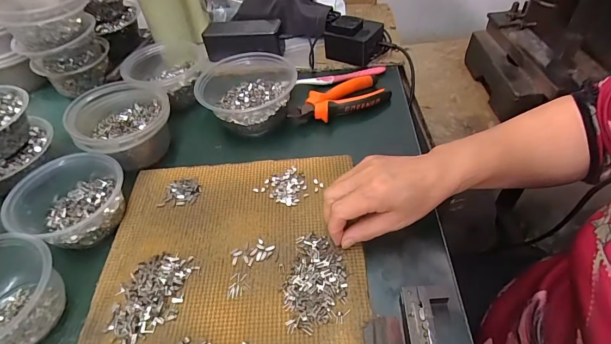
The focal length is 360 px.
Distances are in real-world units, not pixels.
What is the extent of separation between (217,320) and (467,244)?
1064mm

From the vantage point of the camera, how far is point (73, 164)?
1.375 ft

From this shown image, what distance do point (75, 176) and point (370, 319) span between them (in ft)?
1.215

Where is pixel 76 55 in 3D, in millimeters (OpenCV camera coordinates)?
(-336, -170, 546)

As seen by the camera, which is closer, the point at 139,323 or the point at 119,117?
the point at 139,323

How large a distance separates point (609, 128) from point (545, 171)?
6.3 centimetres

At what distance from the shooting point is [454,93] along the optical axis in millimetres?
550

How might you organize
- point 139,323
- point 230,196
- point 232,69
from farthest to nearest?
point 232,69 > point 230,196 > point 139,323

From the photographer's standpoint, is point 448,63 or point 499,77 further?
point 448,63

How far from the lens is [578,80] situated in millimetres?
447

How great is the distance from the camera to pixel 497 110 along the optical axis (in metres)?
0.508

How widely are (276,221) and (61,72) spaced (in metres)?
0.410

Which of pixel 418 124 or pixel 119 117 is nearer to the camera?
pixel 119 117

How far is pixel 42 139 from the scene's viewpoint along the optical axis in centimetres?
46.3

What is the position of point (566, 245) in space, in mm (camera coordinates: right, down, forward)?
(796, 223, 1039)

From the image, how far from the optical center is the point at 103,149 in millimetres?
418

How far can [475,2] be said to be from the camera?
2.336ft

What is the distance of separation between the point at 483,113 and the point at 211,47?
17.87 inches

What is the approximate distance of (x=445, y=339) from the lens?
0.297 metres

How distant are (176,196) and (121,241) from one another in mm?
73

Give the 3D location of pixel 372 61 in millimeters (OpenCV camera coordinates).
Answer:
(110, -179, 580)

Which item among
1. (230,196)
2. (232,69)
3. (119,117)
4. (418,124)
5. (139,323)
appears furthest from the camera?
(232,69)

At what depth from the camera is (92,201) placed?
423 millimetres
